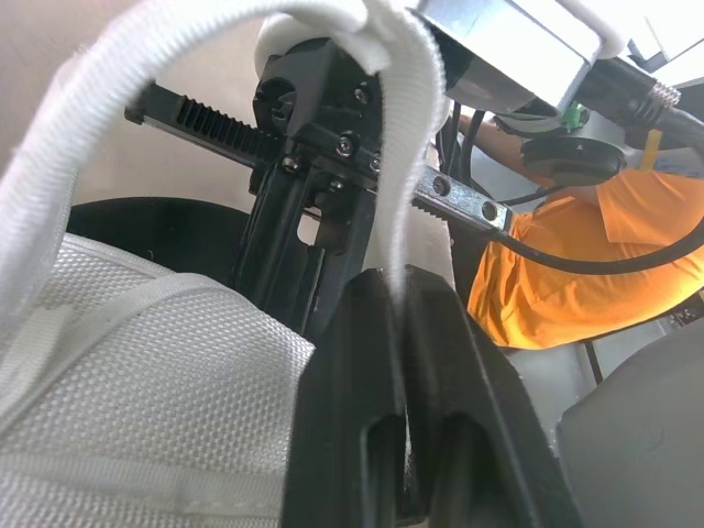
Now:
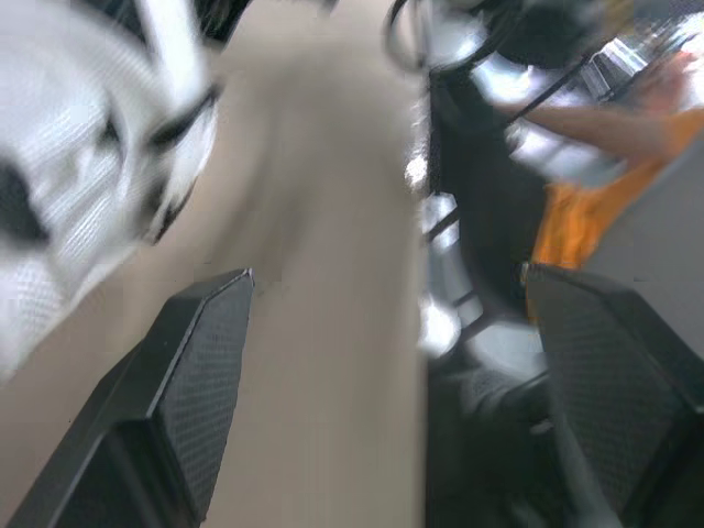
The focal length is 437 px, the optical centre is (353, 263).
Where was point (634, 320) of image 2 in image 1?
on the gripper
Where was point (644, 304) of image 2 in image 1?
on the gripper
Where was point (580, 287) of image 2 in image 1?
on the gripper
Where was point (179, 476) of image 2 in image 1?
on the gripper
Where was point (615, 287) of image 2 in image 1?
on the gripper
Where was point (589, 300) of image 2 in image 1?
on the gripper
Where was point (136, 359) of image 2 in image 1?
on the gripper
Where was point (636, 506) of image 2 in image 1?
on the gripper
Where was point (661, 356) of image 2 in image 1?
on the gripper
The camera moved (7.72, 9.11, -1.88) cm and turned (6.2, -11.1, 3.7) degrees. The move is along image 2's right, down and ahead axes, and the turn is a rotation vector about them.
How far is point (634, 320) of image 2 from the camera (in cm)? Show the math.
Same point in image 1: it moves with the camera, so can't triangulate
Depth by eye ≈ 6.9 cm
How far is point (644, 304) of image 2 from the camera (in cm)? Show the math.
Same point in image 1: it moves with the camera, so can't triangulate
Depth by eye ≈ 7.3 cm
